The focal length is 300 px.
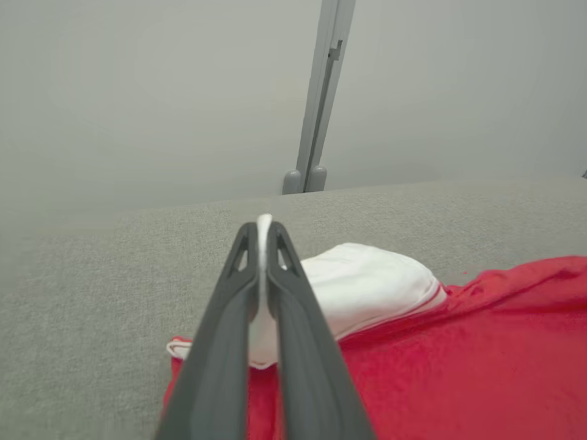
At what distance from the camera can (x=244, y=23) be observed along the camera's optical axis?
451 mm

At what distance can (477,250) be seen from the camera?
1.004ft

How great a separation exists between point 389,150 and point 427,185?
29.7 cm

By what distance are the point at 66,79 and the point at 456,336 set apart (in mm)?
580

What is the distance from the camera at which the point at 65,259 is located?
0.24 m

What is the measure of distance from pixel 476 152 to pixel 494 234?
578 mm

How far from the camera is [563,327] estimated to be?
23.2 cm

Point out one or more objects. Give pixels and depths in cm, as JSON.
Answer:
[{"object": "upright post", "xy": [320, 98], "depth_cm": 57.2}]

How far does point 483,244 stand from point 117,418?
0.34 meters

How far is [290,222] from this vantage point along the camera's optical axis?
0.32 meters

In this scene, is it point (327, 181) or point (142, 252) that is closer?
point (142, 252)

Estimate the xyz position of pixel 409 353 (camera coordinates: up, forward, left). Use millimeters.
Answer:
(-86, 197, -75)

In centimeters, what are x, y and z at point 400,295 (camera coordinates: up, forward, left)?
(-3.7, 14.8, -5.2)

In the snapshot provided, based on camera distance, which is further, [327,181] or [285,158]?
[327,181]

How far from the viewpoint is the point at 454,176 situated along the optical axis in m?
0.84

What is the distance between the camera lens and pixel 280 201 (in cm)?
35.6

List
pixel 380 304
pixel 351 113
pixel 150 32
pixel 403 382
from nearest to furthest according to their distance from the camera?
pixel 380 304, pixel 403 382, pixel 150 32, pixel 351 113

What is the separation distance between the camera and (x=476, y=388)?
0.18m
